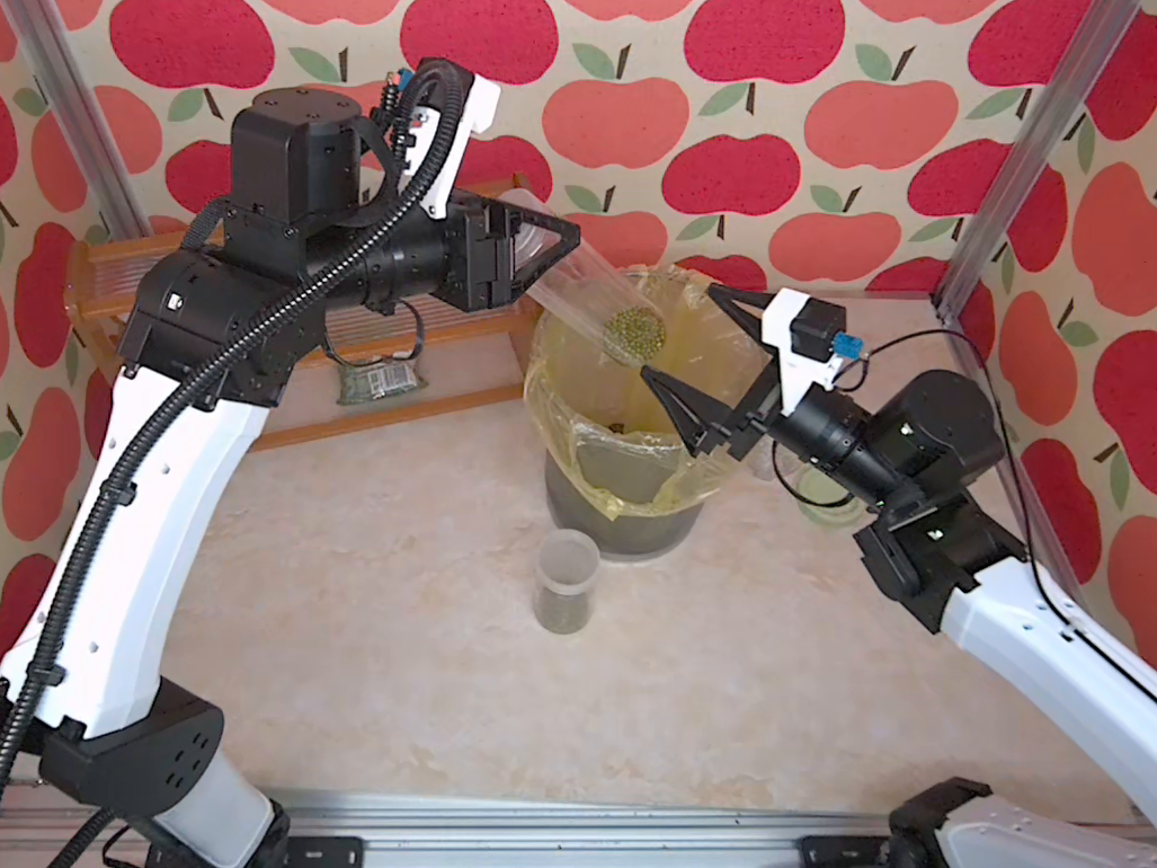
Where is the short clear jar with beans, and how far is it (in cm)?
(567, 583), 82.2 cm
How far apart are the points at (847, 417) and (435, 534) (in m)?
0.526
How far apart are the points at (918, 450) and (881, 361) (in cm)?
7.1
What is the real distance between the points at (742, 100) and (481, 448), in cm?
55.1
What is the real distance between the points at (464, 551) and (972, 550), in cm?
56.0
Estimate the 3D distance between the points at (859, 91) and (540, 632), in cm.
75.8
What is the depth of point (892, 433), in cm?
54.4
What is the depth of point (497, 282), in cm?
51.4
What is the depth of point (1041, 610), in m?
0.511
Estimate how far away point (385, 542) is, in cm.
97.6
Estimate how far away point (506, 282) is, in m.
0.519
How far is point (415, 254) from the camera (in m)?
0.498
